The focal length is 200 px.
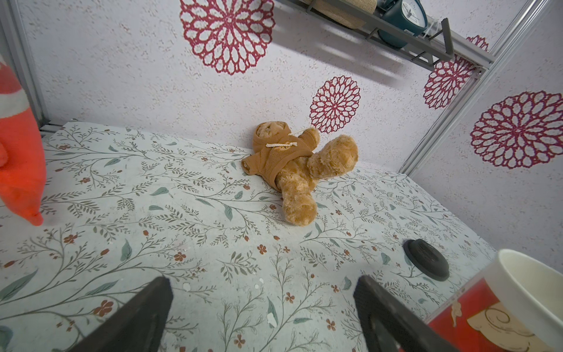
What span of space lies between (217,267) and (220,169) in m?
0.223

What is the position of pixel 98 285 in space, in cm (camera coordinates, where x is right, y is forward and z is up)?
(-19.3, 22.4, -11.9)

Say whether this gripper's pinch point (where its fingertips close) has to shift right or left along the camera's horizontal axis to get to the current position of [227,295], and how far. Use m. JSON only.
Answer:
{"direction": "left", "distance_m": 0.052}

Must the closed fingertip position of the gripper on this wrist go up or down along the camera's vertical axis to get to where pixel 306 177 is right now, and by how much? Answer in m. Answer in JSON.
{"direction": "up", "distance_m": 0.044}

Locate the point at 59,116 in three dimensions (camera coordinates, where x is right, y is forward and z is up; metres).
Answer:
(-0.460, 0.433, 0.121)

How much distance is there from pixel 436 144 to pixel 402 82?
0.322 metres

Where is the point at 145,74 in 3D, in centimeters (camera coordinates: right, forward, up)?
(-26.8, 43.4, 20.7)

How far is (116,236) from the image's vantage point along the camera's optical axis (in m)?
0.272

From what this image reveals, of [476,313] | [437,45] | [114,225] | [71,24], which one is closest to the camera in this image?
[476,313]

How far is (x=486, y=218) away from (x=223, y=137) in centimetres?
86.1

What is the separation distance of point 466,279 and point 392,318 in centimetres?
52.7

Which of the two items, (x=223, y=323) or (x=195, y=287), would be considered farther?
(x=195, y=287)

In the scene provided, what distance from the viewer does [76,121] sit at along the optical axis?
0.438 meters

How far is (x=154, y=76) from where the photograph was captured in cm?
44.0

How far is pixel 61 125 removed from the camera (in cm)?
43.3

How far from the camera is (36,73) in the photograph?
388 millimetres

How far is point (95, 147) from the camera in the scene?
0.389m

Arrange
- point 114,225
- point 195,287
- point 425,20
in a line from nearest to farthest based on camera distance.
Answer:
1. point 195,287
2. point 114,225
3. point 425,20

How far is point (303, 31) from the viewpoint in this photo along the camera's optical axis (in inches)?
18.54

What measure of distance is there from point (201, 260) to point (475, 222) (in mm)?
864

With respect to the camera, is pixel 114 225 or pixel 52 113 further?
pixel 52 113

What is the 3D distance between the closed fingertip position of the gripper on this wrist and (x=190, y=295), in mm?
199

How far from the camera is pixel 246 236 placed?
33.6cm

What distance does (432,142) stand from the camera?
775 millimetres

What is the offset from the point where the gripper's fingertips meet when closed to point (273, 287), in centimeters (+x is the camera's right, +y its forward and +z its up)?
(0.8, 18.7, -10.1)

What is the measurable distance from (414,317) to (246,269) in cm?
25.5

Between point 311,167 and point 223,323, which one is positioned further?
point 311,167
